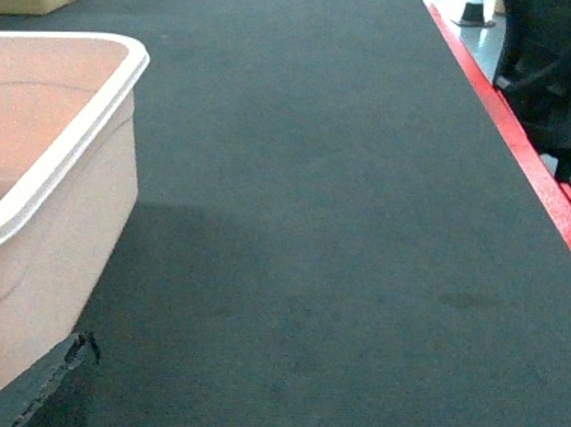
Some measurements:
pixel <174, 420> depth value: 35.5 cm
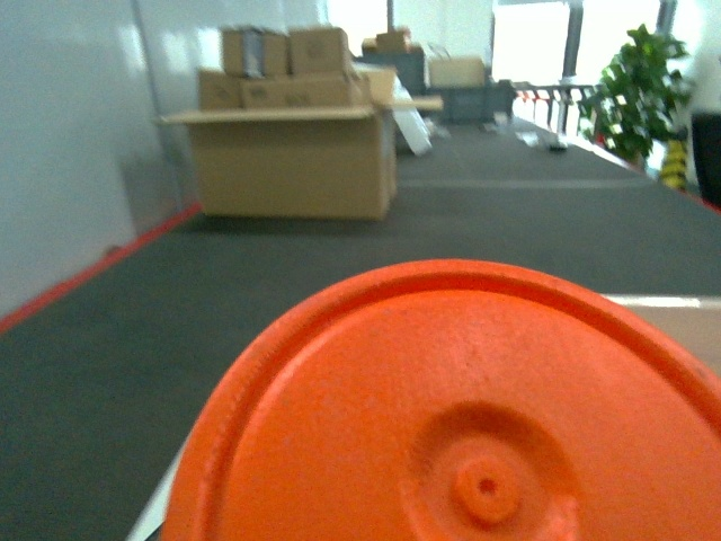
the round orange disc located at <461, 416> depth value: 7.8 cm
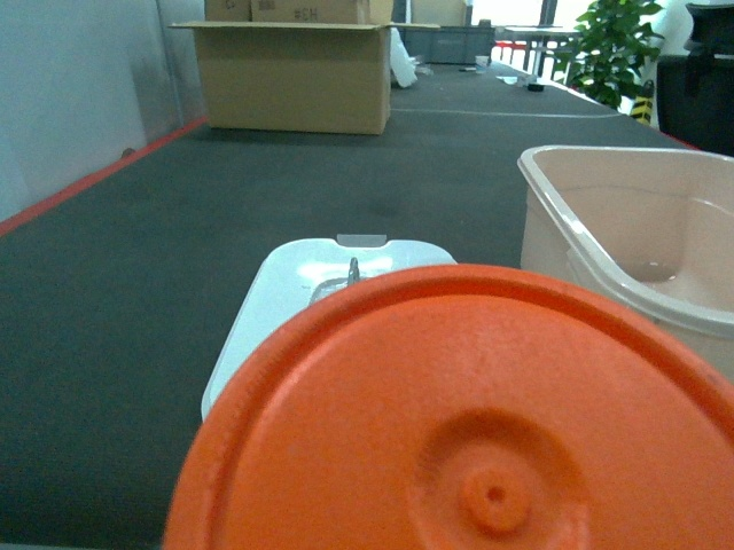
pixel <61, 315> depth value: 48.0 cm
